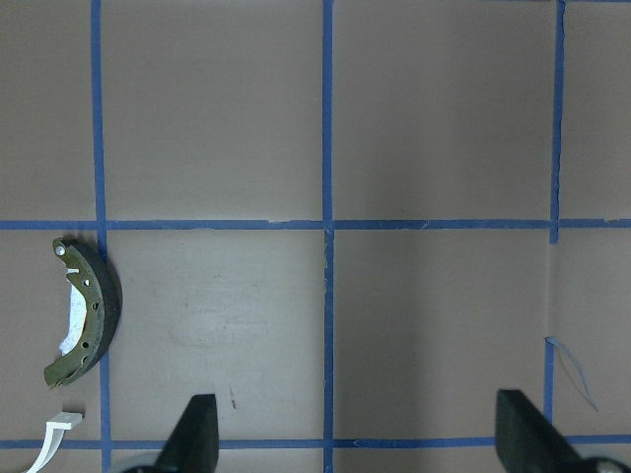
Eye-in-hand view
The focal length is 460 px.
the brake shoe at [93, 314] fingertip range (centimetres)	39.5
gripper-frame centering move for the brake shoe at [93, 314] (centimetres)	24.6 to the left; 5.6 down
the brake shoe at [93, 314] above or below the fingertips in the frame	above
